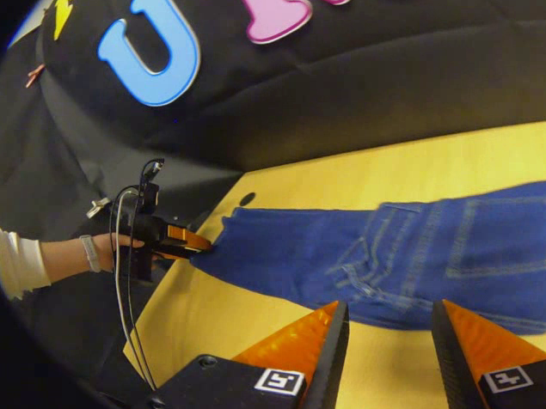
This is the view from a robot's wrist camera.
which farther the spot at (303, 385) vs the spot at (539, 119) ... The spot at (539, 119)
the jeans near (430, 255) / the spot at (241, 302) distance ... 32.6 centimetres
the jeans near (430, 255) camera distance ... 25.6 centimetres
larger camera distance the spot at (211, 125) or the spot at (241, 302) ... The spot at (211, 125)
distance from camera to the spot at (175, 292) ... 61.2 centimetres
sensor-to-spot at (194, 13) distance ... 38.8 centimetres
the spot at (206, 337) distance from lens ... 44.0 centimetres
